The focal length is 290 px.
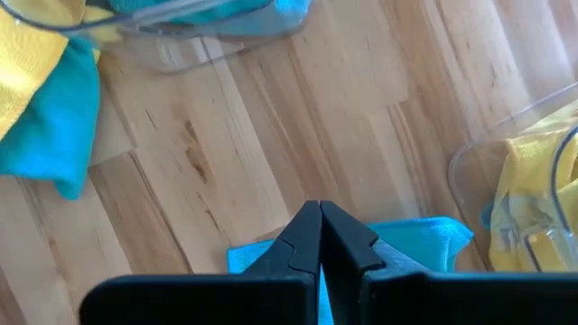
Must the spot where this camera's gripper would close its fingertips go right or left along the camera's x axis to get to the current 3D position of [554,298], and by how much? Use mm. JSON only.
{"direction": "right", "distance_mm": 20}

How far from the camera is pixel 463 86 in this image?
24.2cm

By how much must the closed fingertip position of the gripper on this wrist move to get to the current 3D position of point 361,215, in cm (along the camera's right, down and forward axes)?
(4.5, 2.4, 13.1)

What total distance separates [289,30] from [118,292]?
231 mm

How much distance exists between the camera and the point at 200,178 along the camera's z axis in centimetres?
23.2

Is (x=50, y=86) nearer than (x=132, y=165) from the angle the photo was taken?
Yes

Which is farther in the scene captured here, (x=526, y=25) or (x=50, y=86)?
(x=526, y=25)

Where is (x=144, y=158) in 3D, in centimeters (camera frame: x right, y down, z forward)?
(-11.8, -0.4, 22.9)

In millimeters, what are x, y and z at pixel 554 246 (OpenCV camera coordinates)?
(136, 44, 151)

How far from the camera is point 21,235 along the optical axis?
224 mm

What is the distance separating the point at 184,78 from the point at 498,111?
0.849 ft

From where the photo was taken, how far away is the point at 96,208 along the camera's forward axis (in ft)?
0.746

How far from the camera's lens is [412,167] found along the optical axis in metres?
0.241

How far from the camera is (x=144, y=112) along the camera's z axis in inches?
8.96

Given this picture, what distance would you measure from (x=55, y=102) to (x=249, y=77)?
0.133m

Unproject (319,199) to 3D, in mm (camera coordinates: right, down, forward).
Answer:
(20, 29, 238)

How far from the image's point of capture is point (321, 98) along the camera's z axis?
23.6 cm

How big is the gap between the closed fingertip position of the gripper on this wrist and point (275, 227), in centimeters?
13.4

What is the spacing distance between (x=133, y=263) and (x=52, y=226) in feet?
0.222

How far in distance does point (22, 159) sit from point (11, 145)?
10mm

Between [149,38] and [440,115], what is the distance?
0.241 metres

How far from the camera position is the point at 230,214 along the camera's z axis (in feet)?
0.767

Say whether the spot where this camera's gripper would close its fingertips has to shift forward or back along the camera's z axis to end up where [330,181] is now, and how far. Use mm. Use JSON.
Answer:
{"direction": "forward", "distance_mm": 129}

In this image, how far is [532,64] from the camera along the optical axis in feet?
0.802
